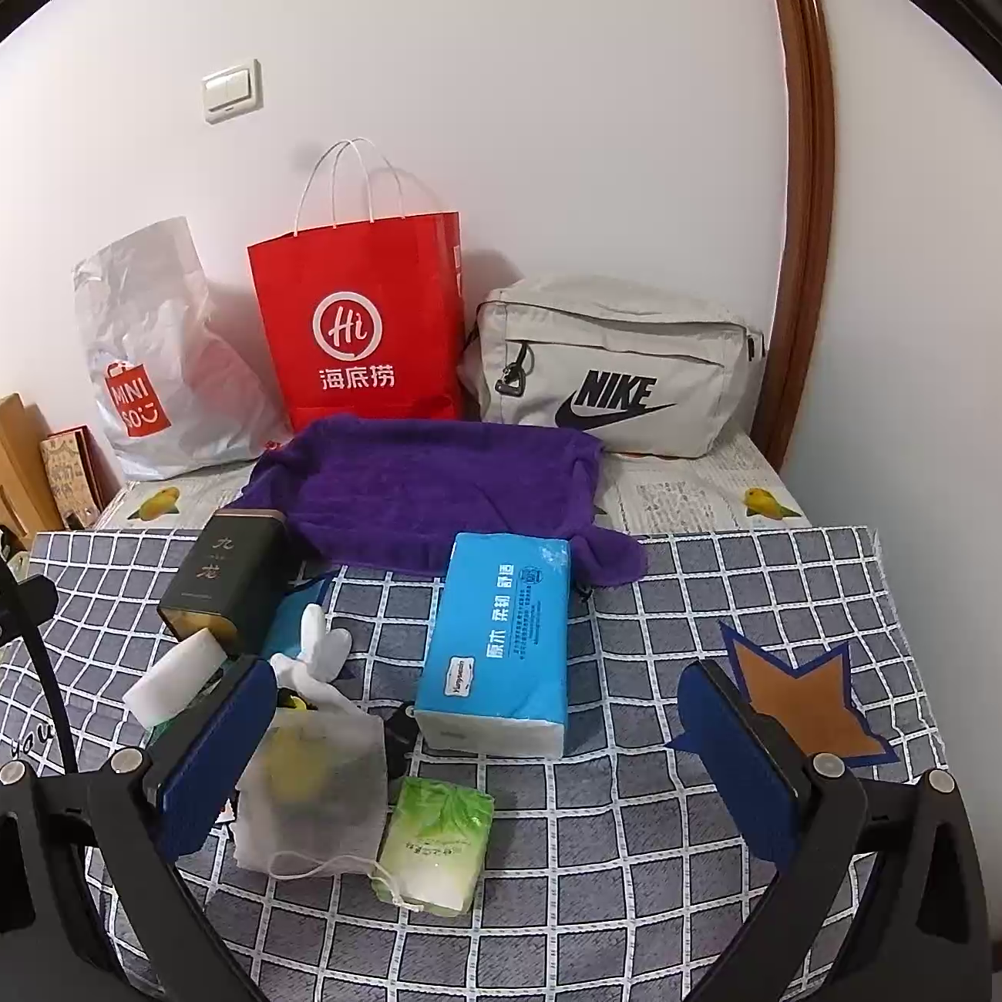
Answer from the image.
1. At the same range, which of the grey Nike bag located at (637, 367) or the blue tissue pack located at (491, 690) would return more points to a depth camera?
the grey Nike bag
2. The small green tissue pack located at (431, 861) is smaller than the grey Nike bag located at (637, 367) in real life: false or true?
true
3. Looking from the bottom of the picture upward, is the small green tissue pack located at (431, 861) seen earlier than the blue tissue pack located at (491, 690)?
yes
